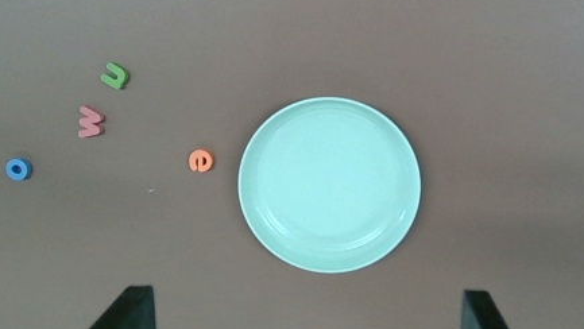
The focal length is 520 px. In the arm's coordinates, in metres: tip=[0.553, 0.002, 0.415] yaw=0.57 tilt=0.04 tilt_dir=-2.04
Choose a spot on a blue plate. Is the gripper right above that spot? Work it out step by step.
Blue plate: pixel (331, 186)
Spot straight below the gripper: (346, 115)
Gap right in the image ≈ -0.019 m
Gap up in the image ≈ -0.083 m
Image right, in the arm's axes = (cos(yaw), sin(yaw)) = (cos(0.57), sin(0.57)) = (0.842, 0.540)
Image up, in the arm's axes = (-sin(yaw), cos(yaw)) = (-0.540, 0.842)
Move = gap right × image right + gap up × image up = -0.019 × (0.842, 0.540) + (-0.083) × (-0.540, 0.842) = (0.029, -0.080) m
Target = tip + move = (0.553, 0.002) + (0.029, -0.080) = (0.582, -0.078) m
Distance to move = √(0.029² + (-0.080)²) = 0.085 m
Lined up (within 0.02 m)? 0.085 ≥ 0.02, so no
